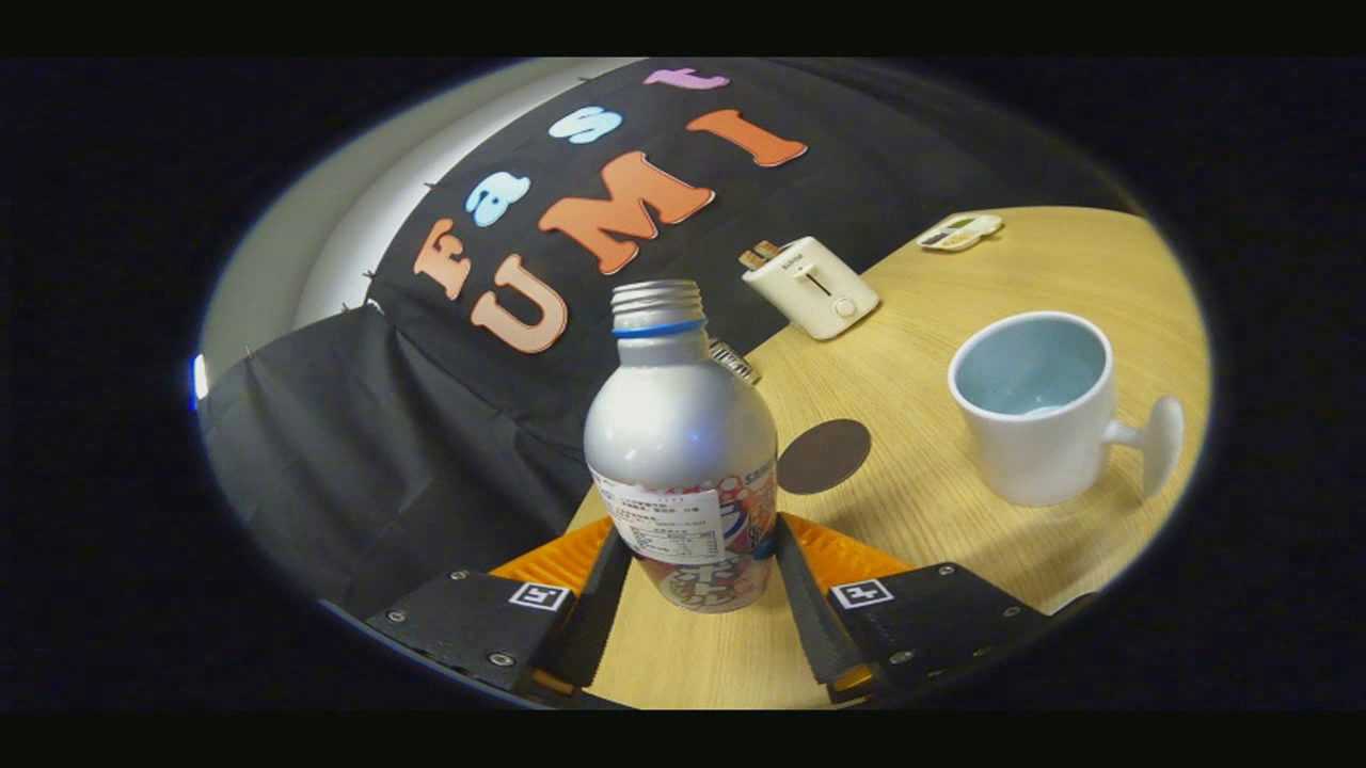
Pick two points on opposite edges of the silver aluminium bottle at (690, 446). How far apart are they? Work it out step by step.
Physical size ≈ 6.0 cm
Opposite edges: (584, 446), (777, 446)
Size in pixels = 777 - 584 = 193 px
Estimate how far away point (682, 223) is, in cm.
72.0
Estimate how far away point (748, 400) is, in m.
0.10
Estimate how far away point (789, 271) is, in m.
0.41
